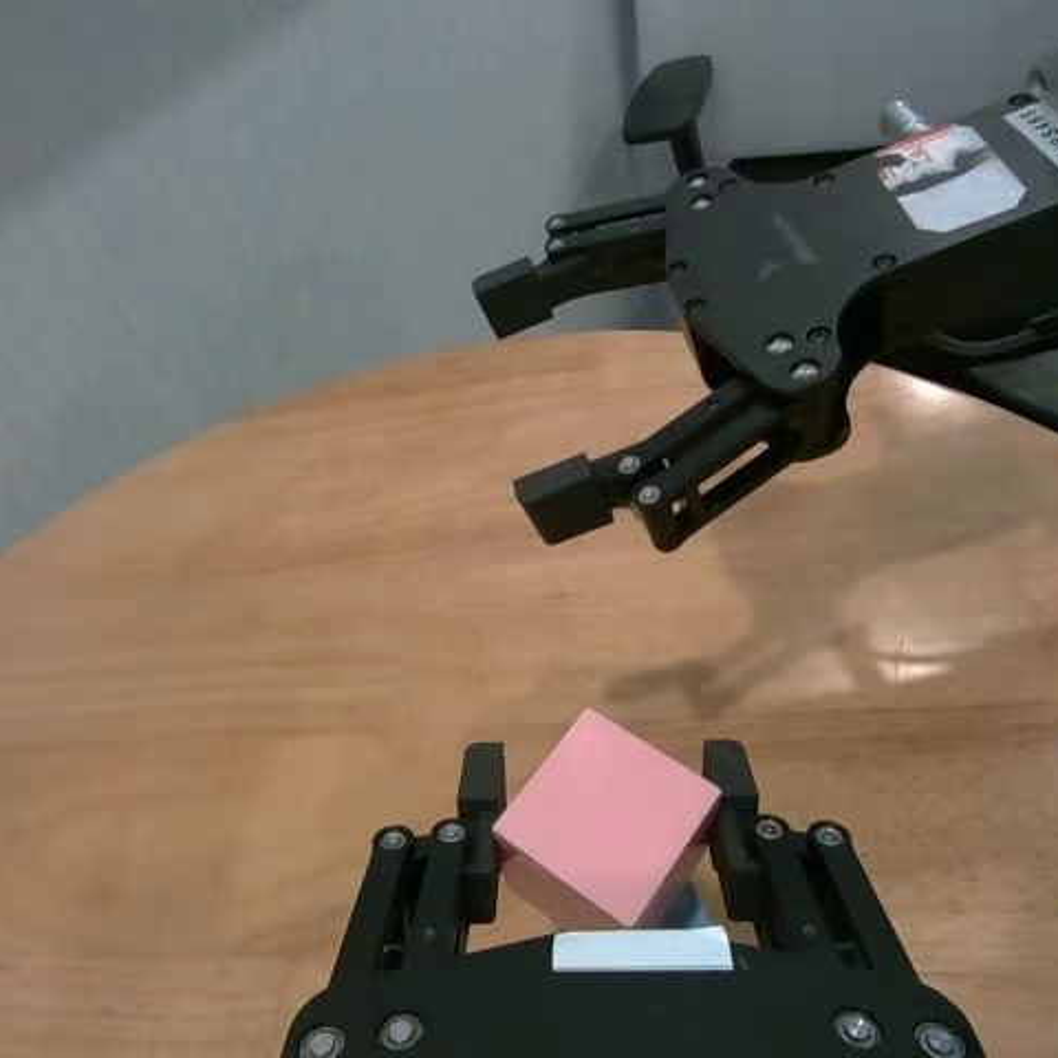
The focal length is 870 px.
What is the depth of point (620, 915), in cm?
14.2
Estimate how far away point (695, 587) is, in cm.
31.3
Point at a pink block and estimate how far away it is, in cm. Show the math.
Location: (600, 836)
Edge pixels: (548, 914), (660, 753)
Size in pixels = sqrt((660 - 548)**2 + (914 - 753)**2) = 196 px
Real size ~ 3.7 cm
Depth = focal length * real size / size in pixels = 870 * 3.7 / 196 = 16.4 cm
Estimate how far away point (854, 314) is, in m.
0.191
